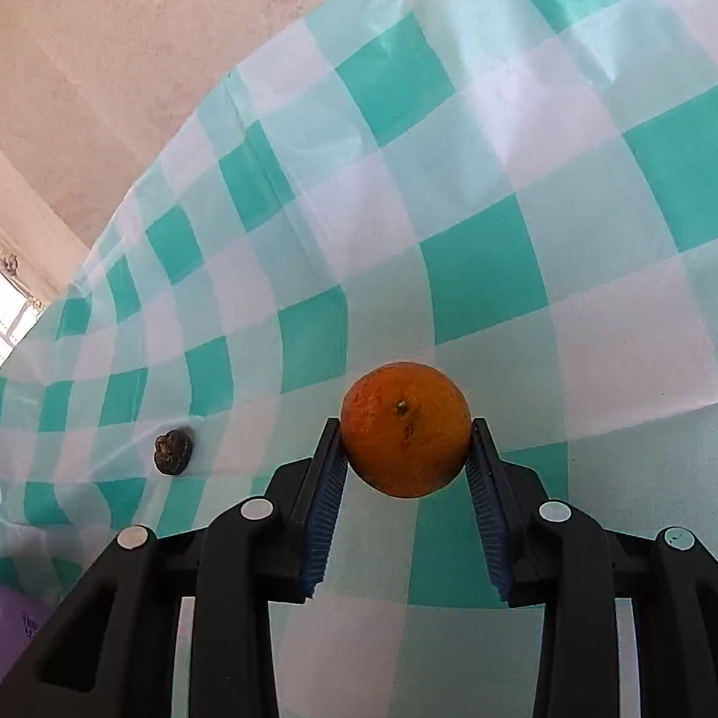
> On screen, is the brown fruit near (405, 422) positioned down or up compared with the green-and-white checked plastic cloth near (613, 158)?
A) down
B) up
A)
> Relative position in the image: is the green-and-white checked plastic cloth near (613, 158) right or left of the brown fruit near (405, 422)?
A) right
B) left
A)
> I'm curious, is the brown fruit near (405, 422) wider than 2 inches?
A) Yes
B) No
B)
